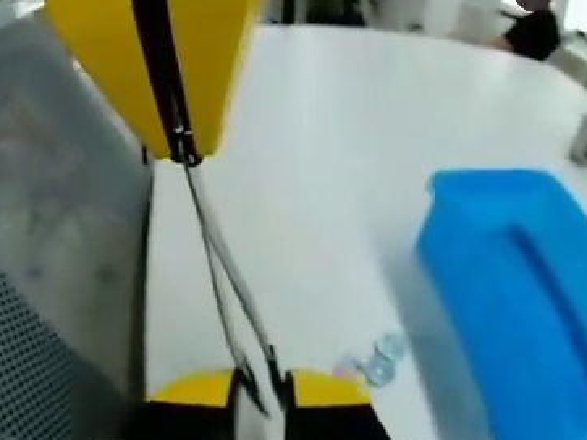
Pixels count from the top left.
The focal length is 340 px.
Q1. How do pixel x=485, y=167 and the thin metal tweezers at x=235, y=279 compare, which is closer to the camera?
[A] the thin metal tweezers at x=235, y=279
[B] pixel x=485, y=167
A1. A

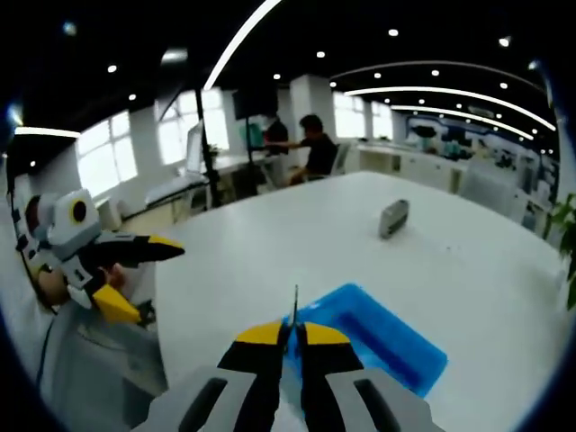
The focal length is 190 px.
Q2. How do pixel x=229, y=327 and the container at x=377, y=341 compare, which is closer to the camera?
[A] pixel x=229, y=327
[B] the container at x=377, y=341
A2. B

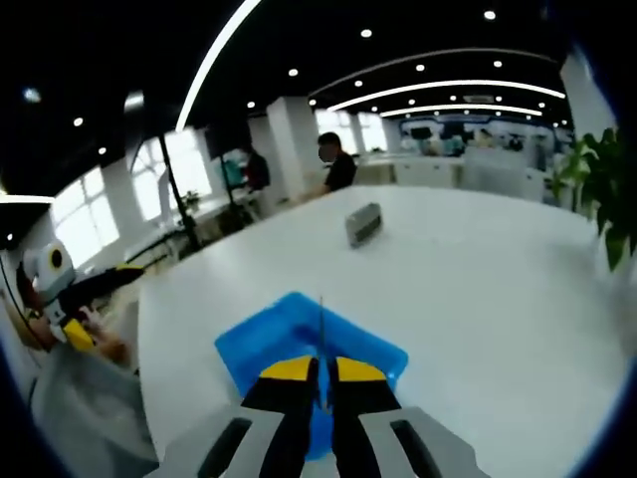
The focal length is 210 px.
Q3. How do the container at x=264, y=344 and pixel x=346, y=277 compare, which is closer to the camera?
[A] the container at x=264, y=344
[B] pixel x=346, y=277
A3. A

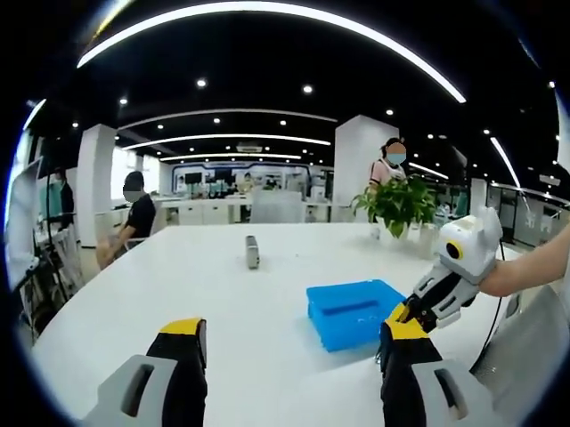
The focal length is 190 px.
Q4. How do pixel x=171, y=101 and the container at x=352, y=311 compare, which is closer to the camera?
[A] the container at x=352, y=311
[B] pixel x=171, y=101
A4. A

